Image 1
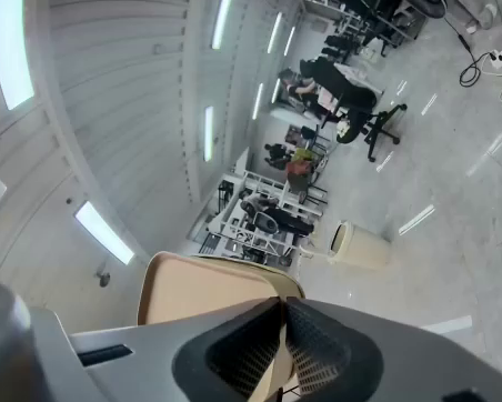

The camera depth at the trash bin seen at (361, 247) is 2.9 feet.
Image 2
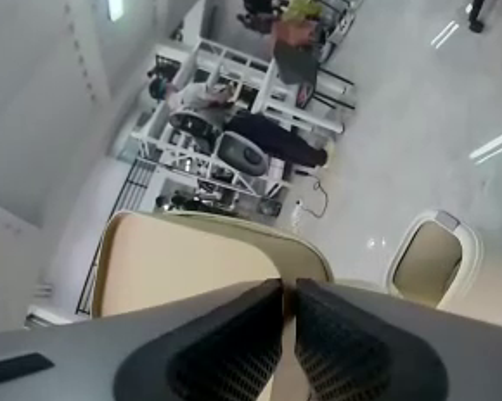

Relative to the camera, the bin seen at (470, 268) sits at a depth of 1.3 feet.
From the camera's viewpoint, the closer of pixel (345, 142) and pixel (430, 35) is pixel (430, 35).
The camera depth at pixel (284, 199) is 10.5 feet.
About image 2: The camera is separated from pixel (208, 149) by 6.9 feet.
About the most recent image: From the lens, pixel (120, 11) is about 6.9 feet away.
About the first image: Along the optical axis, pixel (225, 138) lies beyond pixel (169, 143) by 6.4 feet.
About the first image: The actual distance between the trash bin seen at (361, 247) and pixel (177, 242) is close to 12.2 feet.
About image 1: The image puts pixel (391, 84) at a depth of 4.6 feet.
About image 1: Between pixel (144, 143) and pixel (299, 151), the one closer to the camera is pixel (144, 143).
